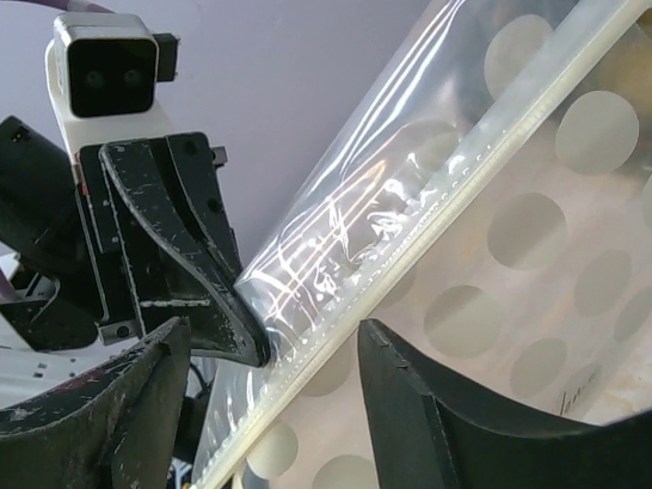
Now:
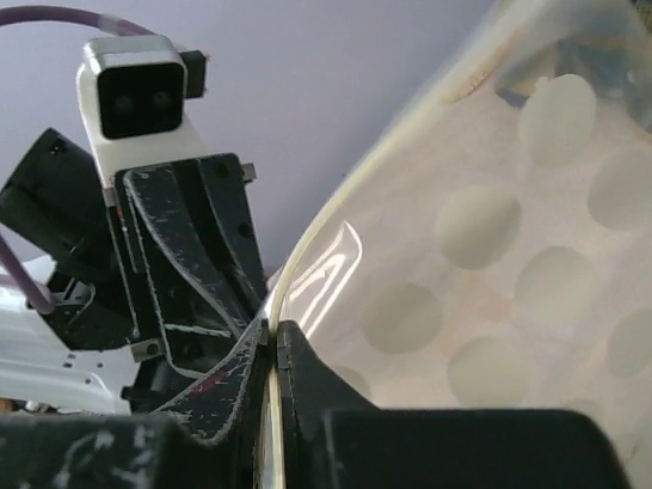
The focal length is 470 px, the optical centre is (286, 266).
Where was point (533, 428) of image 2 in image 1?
on the gripper
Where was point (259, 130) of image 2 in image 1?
[234, 143]
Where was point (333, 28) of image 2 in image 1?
[308, 47]
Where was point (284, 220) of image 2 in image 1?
[256, 232]
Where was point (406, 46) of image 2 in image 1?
[377, 67]
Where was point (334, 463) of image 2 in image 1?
on the gripper
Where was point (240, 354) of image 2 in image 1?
on the gripper
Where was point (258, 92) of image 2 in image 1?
[234, 106]
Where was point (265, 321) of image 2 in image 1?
moved
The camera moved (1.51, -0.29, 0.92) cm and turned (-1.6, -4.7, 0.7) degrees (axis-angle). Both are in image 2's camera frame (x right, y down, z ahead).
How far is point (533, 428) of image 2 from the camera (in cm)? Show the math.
Same point in image 1: it moves with the camera, so can't triangulate
Depth by eye ~ 3.4 cm
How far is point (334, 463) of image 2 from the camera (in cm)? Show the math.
Same point in image 1: it moves with the camera, so can't triangulate
Depth by eye ~ 3.2 cm
